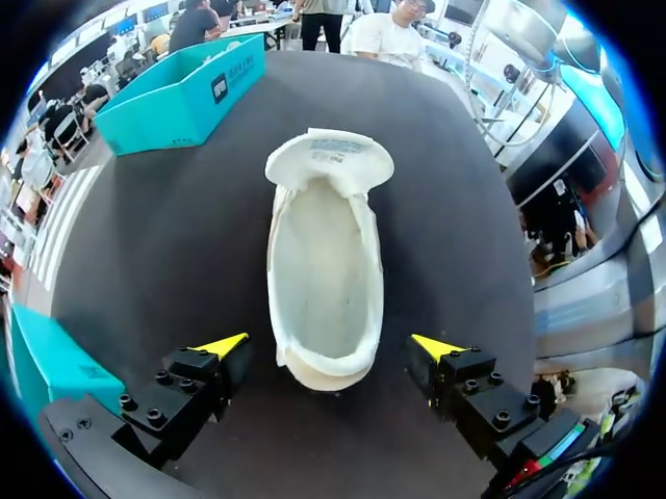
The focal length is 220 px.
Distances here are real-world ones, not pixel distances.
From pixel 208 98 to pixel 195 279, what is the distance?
1.040ft

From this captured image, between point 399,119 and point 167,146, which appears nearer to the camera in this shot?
point 167,146

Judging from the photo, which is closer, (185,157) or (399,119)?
(185,157)

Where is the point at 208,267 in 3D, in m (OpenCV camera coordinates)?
(-0.149, 0.016, 0.239)

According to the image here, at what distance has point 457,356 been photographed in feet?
0.225

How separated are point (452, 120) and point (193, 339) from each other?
0.708 meters

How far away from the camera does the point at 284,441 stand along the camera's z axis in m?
0.173

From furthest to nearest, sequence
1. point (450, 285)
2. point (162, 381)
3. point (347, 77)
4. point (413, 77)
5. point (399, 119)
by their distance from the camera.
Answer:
1. point (413, 77)
2. point (347, 77)
3. point (399, 119)
4. point (450, 285)
5. point (162, 381)

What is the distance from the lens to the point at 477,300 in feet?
0.850

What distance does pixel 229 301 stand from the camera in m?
0.227

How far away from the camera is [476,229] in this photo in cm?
30.6

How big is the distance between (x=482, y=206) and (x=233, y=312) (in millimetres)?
430

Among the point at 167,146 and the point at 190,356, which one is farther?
the point at 167,146

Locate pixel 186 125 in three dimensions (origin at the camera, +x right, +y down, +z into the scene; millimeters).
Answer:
(-245, -220, 266)

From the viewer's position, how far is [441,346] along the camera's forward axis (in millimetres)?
83

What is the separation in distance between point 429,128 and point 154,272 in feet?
1.900

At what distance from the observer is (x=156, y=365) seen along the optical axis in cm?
18.1

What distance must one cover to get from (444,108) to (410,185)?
1.307 ft

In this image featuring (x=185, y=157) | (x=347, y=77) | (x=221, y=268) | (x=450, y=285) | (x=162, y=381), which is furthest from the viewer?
(x=347, y=77)

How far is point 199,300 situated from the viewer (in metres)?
0.222

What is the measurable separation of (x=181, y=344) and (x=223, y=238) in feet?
0.469

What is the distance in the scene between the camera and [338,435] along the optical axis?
0.182 metres

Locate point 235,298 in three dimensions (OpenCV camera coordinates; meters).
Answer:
(-0.107, 0.050, 0.229)
